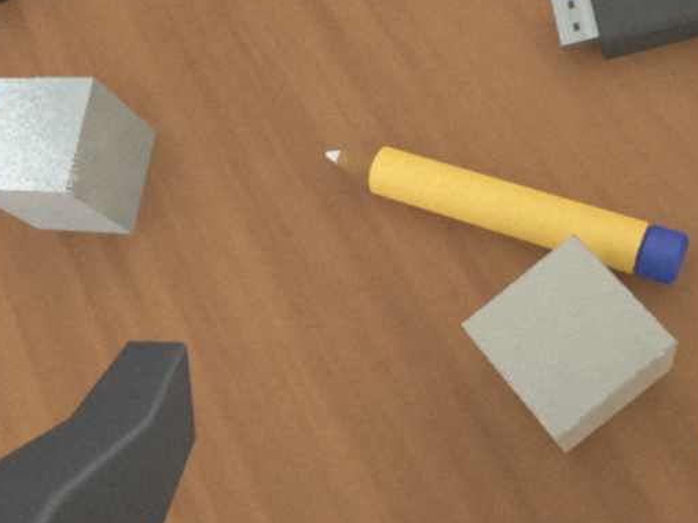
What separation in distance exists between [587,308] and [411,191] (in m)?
0.054

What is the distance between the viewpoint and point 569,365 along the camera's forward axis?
0.154 m

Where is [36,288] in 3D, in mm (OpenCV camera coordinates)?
(-84, 7, 229)

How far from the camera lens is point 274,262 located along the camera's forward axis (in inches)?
8.28

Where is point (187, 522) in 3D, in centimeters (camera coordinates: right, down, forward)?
(-3.7, 6.0, 19.7)

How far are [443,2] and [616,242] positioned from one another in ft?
0.270

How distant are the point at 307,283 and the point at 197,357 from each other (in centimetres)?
3.3

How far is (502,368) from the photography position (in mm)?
158

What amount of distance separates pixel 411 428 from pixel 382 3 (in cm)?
11.1

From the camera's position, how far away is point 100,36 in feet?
0.818

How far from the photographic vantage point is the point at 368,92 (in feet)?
0.711

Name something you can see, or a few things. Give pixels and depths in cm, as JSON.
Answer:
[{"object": "cube", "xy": [61, 154], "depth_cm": 20.2}, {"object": "marker", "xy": [518, 210], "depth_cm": 18.4}, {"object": "block", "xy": [572, 342], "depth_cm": 15.5}]

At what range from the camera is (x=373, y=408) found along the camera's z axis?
192 millimetres

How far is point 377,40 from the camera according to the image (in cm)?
22.1

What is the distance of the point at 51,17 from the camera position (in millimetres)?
257
